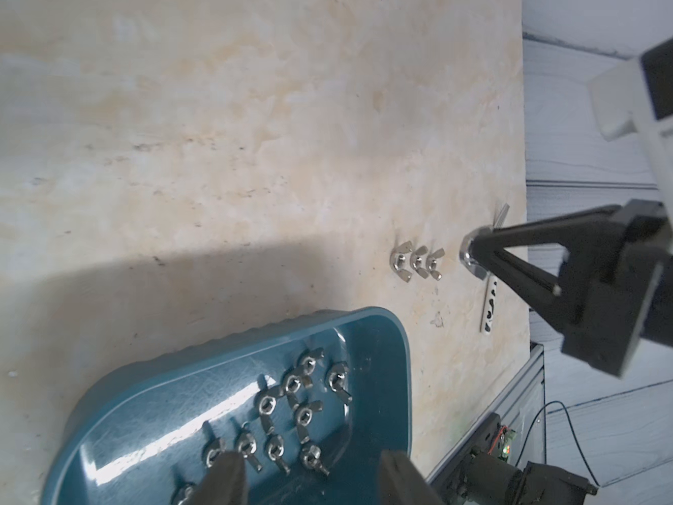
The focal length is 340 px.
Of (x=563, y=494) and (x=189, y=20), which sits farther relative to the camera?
(x=563, y=494)

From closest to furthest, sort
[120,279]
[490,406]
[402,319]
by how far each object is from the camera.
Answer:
[120,279], [402,319], [490,406]

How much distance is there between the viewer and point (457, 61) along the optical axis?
438mm

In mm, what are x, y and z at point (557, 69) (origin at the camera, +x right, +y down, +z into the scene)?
(332, -261, 572)

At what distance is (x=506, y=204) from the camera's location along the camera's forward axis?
1.833 feet

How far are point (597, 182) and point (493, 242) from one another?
0.46 m

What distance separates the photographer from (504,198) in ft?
1.83

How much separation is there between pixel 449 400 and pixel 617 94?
0.39m

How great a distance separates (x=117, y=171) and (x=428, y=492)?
205mm

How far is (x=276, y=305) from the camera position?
0.27 metres

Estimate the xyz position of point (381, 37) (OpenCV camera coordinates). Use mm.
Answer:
(41, -192, 340)

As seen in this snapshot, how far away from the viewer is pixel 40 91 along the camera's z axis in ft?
0.52

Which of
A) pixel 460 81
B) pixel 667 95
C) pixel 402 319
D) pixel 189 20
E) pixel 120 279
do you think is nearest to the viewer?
pixel 667 95

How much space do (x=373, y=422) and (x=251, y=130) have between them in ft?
0.83

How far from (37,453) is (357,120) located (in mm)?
321

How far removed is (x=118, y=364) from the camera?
18.9 centimetres

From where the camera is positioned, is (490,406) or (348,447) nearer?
(348,447)

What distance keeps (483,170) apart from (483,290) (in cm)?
15.9

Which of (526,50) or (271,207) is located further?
(526,50)

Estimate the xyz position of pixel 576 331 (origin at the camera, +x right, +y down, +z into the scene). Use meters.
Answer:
(0.125, 0.040, 0.195)

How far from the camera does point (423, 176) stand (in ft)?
1.32

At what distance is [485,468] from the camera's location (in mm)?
469

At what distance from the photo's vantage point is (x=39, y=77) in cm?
15.9
